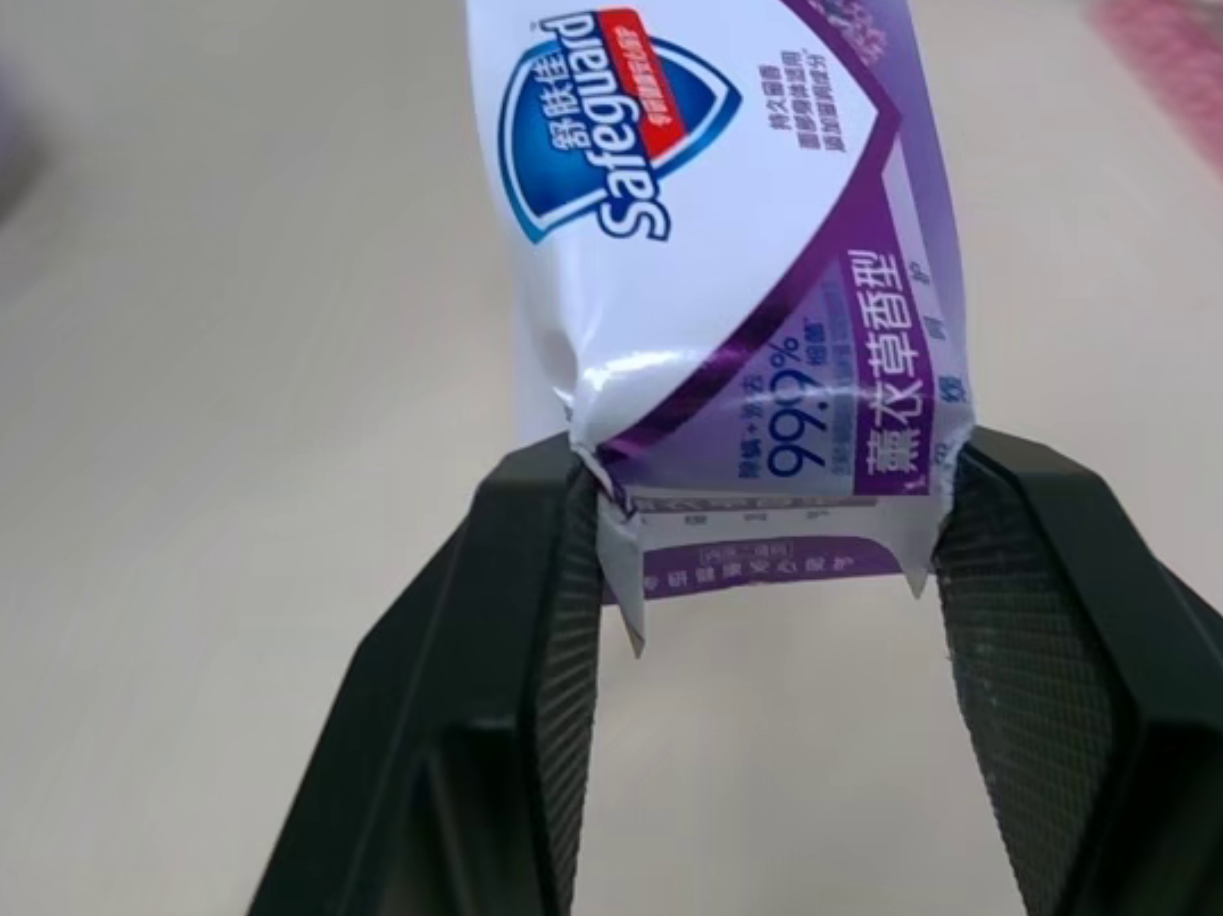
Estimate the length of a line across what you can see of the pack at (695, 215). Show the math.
Physical span ≈ 4.7 cm
Endpoints: (513, 256), (941, 161)
Apparent span = √((941 − 513)² + (256 − 161)²) = 438 px
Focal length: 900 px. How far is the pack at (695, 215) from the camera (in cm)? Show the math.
Depth = focal length × physical span / apparent span = 900 × 4.7 / 438 = 9.7 cm
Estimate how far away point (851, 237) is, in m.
0.089
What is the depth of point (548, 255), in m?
0.088
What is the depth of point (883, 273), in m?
0.087
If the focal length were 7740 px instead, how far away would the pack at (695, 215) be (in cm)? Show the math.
Depth = focal length × physical span / apparent span = 7740 × 4.7 / 438 = 83.1 cm
